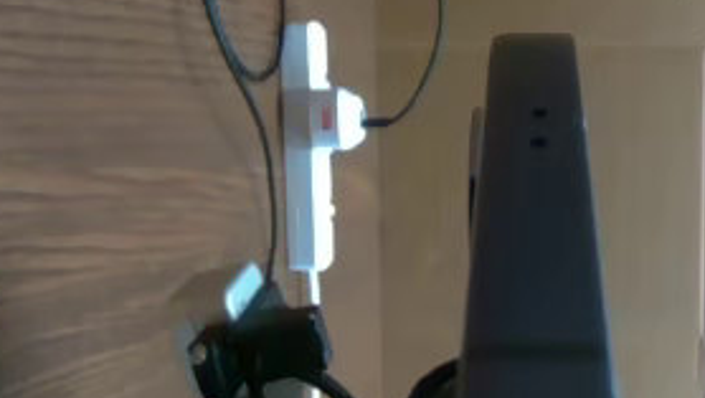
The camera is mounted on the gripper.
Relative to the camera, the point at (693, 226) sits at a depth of 40.0 inches.
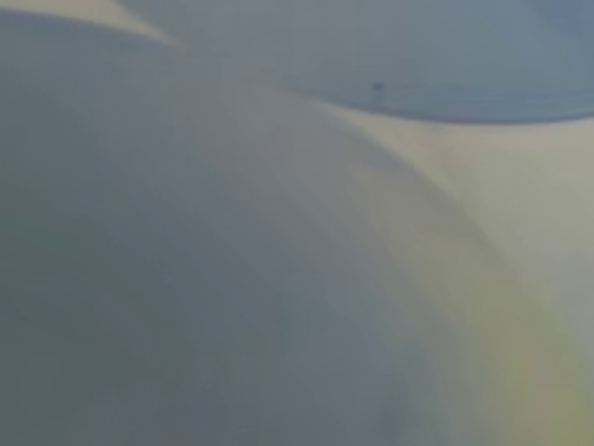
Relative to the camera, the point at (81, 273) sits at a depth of 2.7 inches.
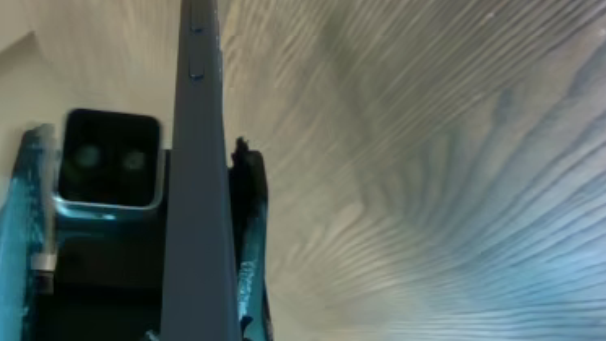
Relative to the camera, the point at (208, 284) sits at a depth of 2.9 inches.
